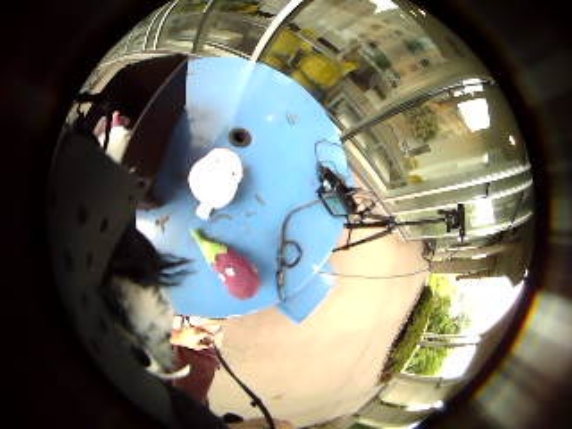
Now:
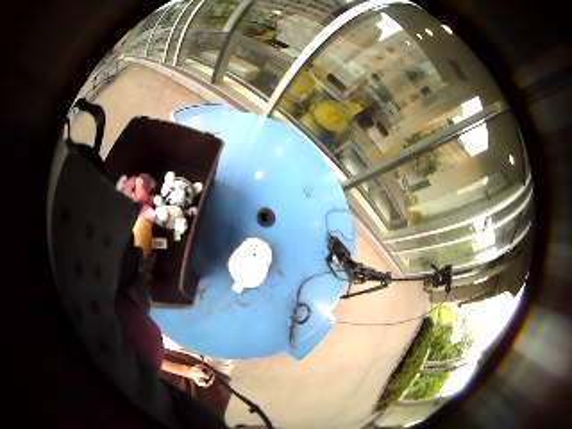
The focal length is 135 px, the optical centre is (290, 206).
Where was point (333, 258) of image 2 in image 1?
[324, 186]
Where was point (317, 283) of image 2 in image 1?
[306, 215]
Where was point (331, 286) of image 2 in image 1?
[324, 221]
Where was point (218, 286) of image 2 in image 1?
[183, 212]
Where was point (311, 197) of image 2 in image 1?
[296, 125]
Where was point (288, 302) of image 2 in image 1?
[272, 239]
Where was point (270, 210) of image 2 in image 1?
[246, 129]
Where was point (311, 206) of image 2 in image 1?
[296, 134]
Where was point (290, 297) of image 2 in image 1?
[274, 232]
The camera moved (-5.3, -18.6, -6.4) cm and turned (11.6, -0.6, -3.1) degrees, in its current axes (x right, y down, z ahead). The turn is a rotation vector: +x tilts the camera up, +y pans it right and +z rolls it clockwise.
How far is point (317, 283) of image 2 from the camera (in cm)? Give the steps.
Same point in image 1: (306, 215)
Lens distortion: too large to triangulate
Estimated depth ~ 51.3 cm
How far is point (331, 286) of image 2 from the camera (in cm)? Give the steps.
Same point in image 1: (324, 221)
Lens distortion: too large to triangulate
Estimated depth ~ 53.8 cm
